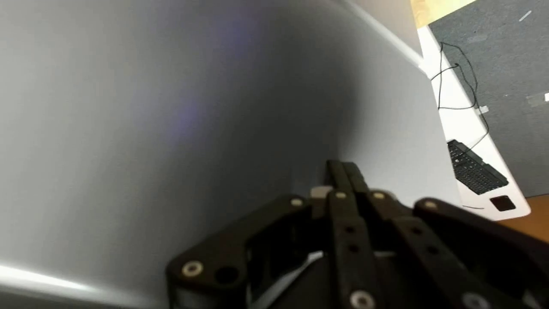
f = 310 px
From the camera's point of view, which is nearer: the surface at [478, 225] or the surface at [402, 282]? The surface at [402, 282]
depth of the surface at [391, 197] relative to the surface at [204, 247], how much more Approx. 1.1 inches
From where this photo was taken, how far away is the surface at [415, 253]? Approx. 3.5 inches
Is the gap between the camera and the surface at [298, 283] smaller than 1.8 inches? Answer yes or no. No
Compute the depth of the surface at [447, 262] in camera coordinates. Approx. 3.3 inches
